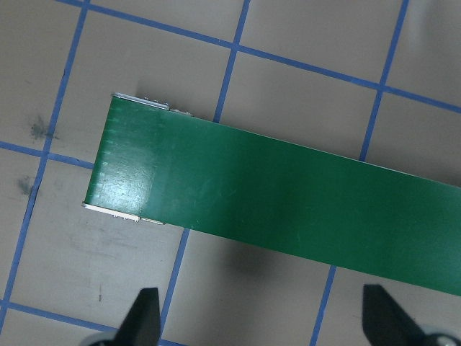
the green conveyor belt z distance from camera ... 45.6 cm
